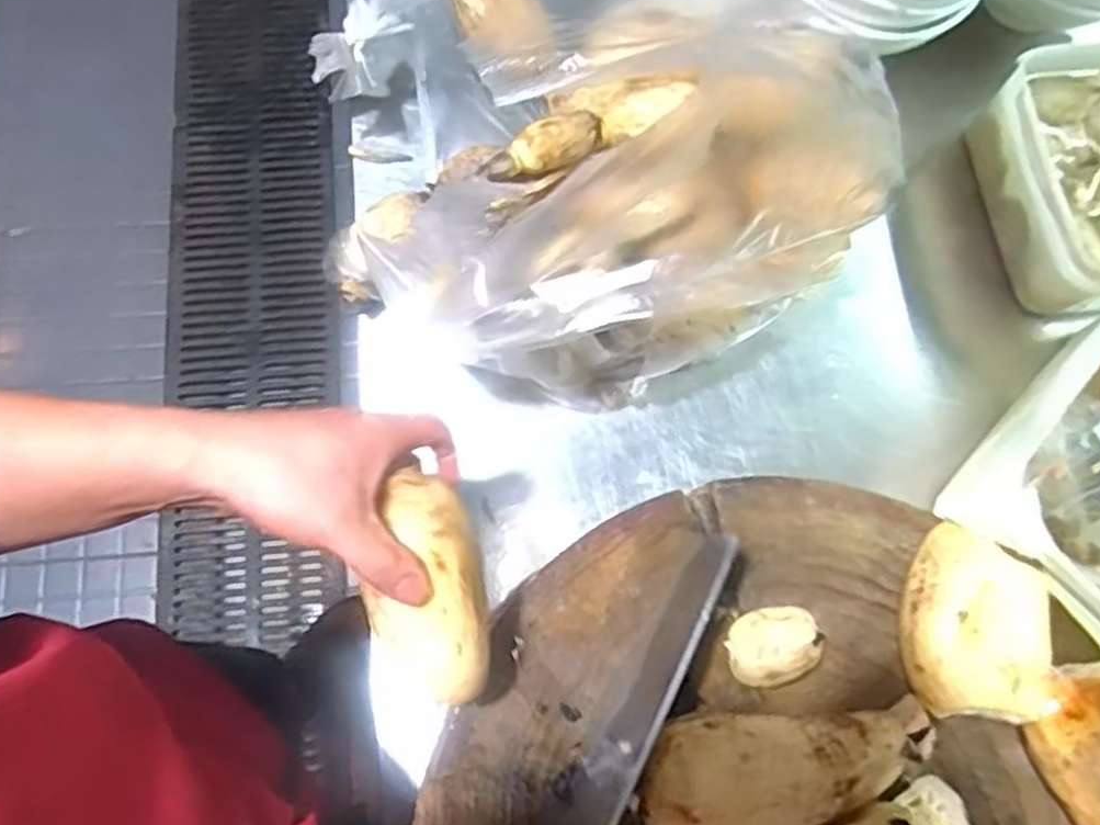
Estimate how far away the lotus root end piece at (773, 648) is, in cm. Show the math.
Edges: (724, 646), (823, 646)
True size: about 6.1 cm
Size in the image = 823 - 724 = 99 px
Focal length: about 850 px
Distance from the camera = focal length * true size / size in the image = 850 * 6.1 / 99 = 52.4 cm
